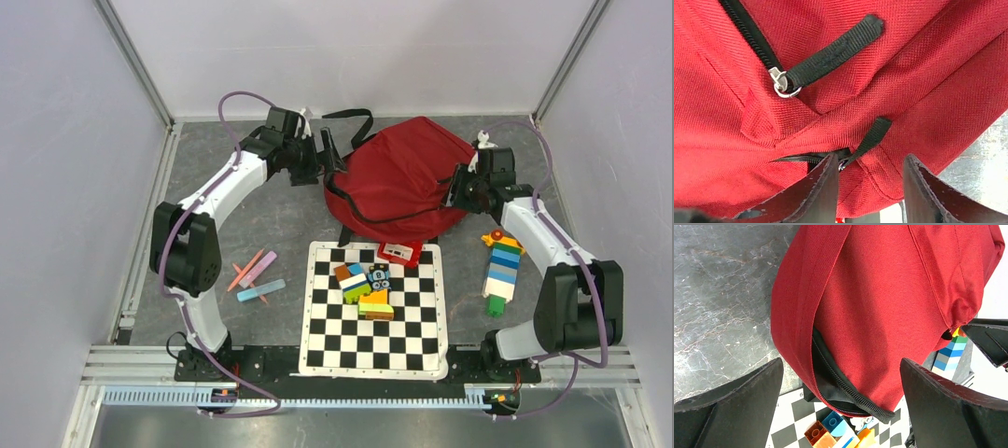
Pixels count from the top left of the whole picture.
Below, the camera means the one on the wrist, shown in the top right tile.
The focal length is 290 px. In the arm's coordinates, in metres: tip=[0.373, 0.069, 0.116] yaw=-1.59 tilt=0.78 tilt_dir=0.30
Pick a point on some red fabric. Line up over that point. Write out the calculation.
Red fabric: pixel (694, 99)
Where the gripper would land: (882, 149)
Gap right in the image ~ -0.108 m
Gap up in the image ~ 0.030 m
Image right, in the arm's axes = (cos(yaw), sin(yaw)) = (cos(-1.59), sin(-1.59)) = (-0.019, -1.000)
Image up, in the arm's axes = (-sin(yaw), cos(yaw)) = (1.000, -0.019)
Move = gap right * image right + gap up * image up = -0.108 * (-0.019, -1.000) + 0.030 * (1.000, -0.019) = (0.032, 0.107) m
New position = tip + move = (0.373, 0.069) + (0.032, 0.107) = (0.405, 0.176) m
Distance to move = sqrt(0.032**2 + 0.107**2) = 0.112 m
Lined up to begin with (within 0.02 m)? 0.112 >= 0.02, so no
